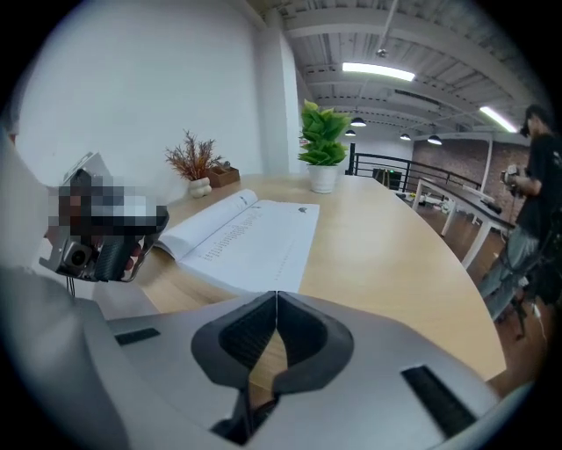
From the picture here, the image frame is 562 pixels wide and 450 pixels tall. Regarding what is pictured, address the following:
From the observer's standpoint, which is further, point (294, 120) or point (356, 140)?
point (356, 140)

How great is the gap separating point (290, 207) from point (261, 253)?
0.16m

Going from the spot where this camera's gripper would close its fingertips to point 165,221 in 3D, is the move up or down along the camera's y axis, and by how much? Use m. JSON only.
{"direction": "up", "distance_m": 0.058}

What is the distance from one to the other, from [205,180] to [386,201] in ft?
2.36

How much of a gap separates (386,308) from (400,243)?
0.15 metres

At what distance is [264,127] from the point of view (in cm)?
124.2

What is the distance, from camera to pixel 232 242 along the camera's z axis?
20.9cm

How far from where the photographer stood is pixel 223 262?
17.0cm

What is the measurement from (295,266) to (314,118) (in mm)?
397

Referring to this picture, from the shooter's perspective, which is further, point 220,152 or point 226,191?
point 220,152

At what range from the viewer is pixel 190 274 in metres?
0.17

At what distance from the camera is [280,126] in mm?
1220

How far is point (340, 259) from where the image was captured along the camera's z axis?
0.18 m

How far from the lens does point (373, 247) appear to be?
192 millimetres

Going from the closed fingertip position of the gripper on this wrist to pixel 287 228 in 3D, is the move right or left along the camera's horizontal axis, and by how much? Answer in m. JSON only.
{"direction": "right", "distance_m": 0.023}

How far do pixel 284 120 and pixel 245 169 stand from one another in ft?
2.33

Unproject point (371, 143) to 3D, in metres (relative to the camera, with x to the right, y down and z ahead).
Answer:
(3.225, -2.890, 3.634)

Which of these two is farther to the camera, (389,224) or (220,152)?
(220,152)

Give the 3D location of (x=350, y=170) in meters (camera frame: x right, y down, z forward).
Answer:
(2.313, -1.807, 3.754)

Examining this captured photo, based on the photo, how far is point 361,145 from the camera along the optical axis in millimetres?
3912

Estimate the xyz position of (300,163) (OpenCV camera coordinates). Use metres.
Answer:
(0.331, -0.944, 1.848)

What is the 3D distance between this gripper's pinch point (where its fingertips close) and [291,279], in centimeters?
4.3

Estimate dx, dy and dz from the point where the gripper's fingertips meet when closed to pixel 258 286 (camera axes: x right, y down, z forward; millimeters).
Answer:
(-15, 12, 30)

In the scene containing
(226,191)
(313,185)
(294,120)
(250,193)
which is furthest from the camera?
(294,120)

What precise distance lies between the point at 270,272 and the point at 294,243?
0.07 meters

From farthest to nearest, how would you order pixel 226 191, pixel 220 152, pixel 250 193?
pixel 220 152
pixel 226 191
pixel 250 193

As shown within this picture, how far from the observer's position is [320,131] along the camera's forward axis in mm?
332
